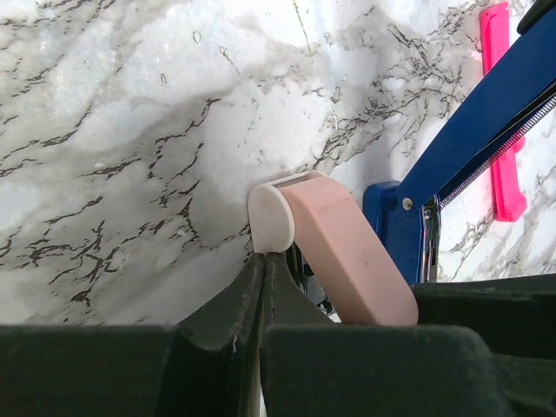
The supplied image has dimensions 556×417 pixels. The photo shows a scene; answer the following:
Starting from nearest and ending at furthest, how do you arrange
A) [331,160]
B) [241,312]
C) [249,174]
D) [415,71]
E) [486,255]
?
[241,312], [249,174], [331,160], [415,71], [486,255]

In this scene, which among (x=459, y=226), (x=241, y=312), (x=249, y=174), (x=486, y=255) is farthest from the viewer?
(x=486, y=255)

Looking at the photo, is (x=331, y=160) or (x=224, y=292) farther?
(x=331, y=160)

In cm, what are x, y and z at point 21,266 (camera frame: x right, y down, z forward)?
(-7.1, 1.6, 10.5)

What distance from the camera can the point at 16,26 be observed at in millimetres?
96

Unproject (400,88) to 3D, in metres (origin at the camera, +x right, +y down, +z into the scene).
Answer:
(0.065, -0.064, 0.199)

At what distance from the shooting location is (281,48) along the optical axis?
14.8cm

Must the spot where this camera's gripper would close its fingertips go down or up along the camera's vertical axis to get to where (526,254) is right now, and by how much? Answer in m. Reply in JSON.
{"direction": "down", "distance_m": 0.026}

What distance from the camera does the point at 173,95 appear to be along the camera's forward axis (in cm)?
12.4

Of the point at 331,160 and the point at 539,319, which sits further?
the point at 331,160

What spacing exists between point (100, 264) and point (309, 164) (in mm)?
93

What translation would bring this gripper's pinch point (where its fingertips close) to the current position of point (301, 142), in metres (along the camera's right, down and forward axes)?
(0.015, -0.049, 0.013)

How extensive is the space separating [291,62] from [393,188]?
3.31 inches

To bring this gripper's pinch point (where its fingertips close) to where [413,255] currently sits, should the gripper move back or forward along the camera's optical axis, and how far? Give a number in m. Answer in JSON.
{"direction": "forward", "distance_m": 0.034}

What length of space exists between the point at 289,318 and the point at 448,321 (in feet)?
0.221

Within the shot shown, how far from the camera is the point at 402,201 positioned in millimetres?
181

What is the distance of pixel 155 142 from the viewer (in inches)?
4.84

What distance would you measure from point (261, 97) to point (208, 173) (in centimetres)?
3.6

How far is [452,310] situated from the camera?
119 millimetres

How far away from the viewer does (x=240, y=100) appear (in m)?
0.140

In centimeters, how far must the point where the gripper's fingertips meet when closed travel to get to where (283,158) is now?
4.3

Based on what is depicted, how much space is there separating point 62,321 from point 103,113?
0.209 ft

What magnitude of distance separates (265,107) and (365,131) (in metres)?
0.062

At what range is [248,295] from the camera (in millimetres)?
97

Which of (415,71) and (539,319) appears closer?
(539,319)

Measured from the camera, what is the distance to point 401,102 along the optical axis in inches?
7.94

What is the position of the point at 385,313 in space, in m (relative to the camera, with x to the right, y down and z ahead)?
(0.034, 0.033, 0.118)
